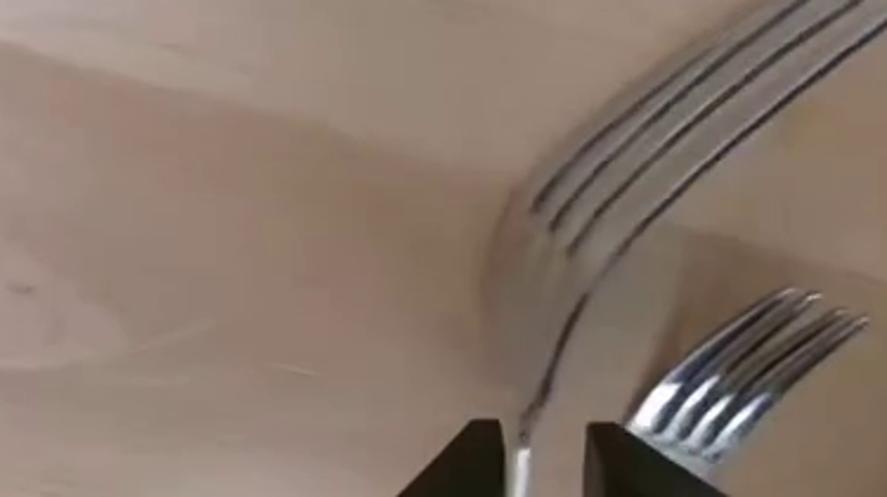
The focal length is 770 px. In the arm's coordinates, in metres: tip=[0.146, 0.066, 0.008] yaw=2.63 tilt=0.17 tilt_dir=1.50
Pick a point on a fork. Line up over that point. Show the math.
Fork: pixel (698, 415)
Where the gripper would land: (533, 373)
Gap right in the image ≈ 0.030 m
Gap up in the image ≈ -0.010 m
Image right, in the arm's axes = (cos(yaw), sin(yaw)) = (cos(2.63), sin(2.63)) = (-0.872, 0.490)
Image up, in the arm's axes = (-sin(yaw), cos(yaw)) = (-0.490, -0.872)
Move = gap right × image right + gap up × image up = 0.030 × (-0.872, 0.490) + (-0.010) × (-0.490, -0.872) = (-0.021, 0.023) m
Goal = tip + move = (0.146, 0.066) + (-0.021, 0.023) = (0.125, 0.089) m
Distance to move = √((-0.021)² + 0.023²) = 0.031 m
Lined up already (within 0.02 m)? 0.031 ≥ 0.02, so no
